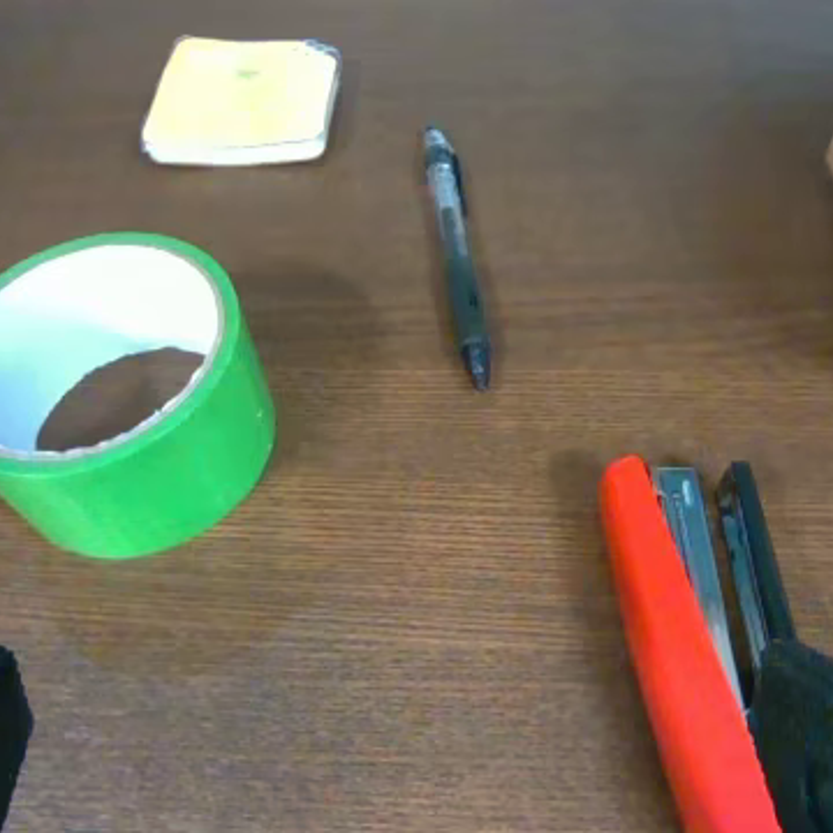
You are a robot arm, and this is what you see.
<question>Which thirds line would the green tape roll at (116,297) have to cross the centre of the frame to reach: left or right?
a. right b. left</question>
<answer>a.</answer>
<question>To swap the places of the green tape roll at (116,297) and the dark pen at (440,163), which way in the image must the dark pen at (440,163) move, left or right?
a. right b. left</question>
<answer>b.</answer>
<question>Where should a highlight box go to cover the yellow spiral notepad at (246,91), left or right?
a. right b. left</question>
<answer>b.</answer>
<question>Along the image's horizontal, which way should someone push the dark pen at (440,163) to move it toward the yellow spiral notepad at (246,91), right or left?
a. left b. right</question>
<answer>a.</answer>
